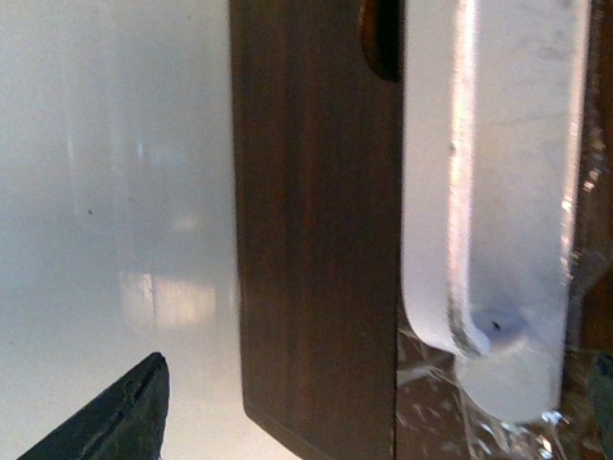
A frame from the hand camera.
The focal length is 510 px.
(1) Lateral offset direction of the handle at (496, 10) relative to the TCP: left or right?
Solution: The handle at (496, 10)? right.
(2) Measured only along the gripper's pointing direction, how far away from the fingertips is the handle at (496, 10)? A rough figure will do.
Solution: 2 in ahead.
